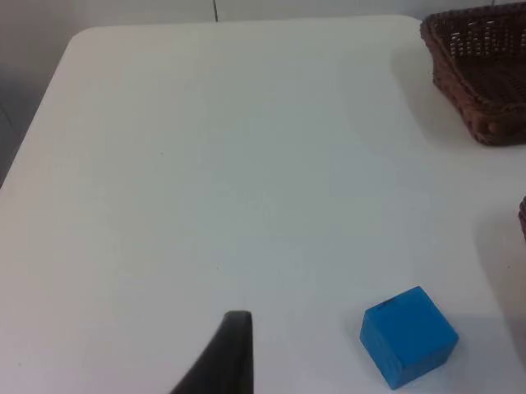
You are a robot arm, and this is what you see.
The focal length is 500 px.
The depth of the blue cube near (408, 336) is 37.1 cm.
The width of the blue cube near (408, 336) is 6.7 cm.
